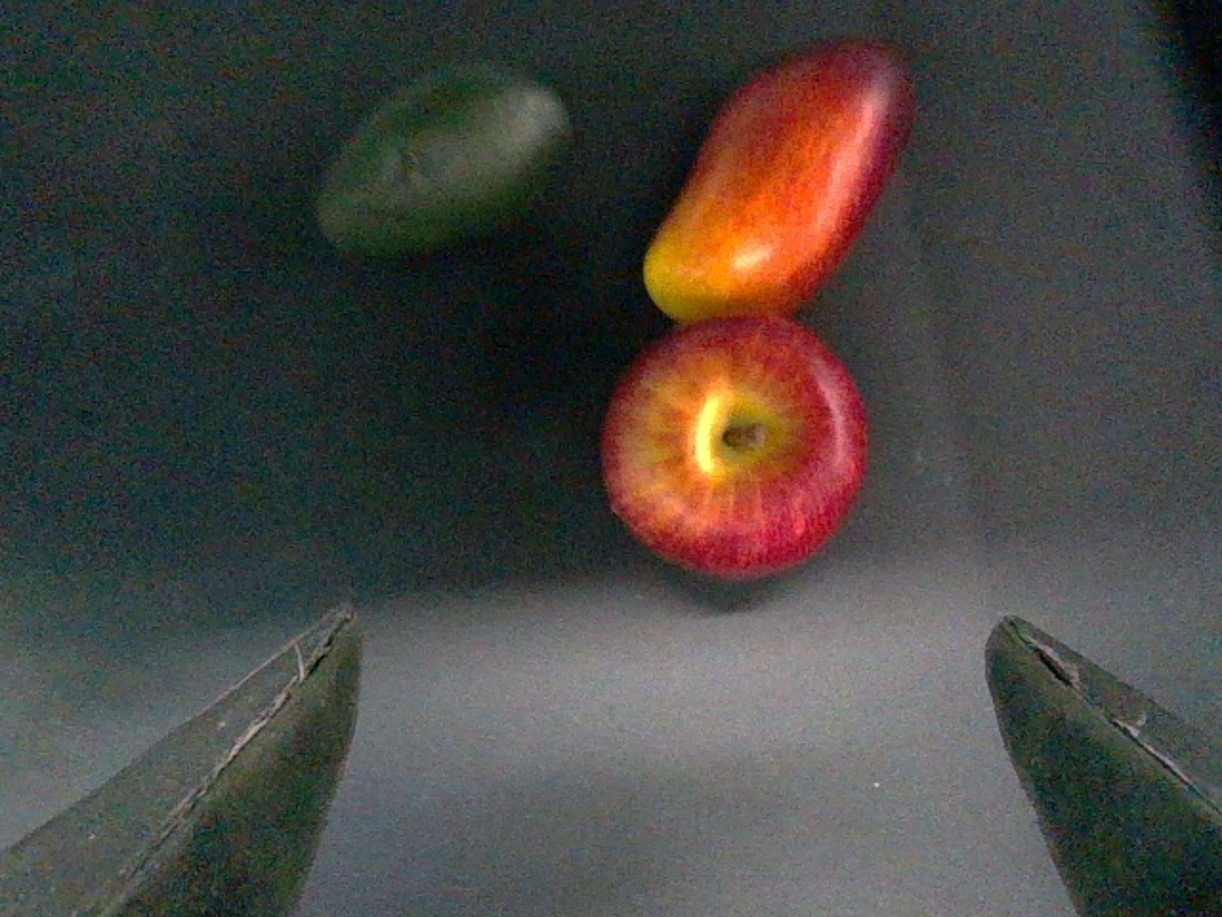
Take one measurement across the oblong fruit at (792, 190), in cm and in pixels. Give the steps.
Real span ≈ 5.9 cm
Endpoints: (705, 144), (861, 227)
Span in pixels = √((861 − 705)² + (227 − 144)²) = 177 px
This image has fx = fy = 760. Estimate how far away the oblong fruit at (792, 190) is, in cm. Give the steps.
Depth = focal length × real span ÷ span in pixels = 760 × 5.9 ÷ 177 = 25.3 cm
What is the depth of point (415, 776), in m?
0.253
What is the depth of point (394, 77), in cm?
31.2
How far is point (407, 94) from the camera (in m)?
0.260
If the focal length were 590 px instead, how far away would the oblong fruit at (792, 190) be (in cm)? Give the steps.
Depth = focal length × real span ÷ span in pixels = 590 × 5.9 ÷ 177 = 19.7 cm
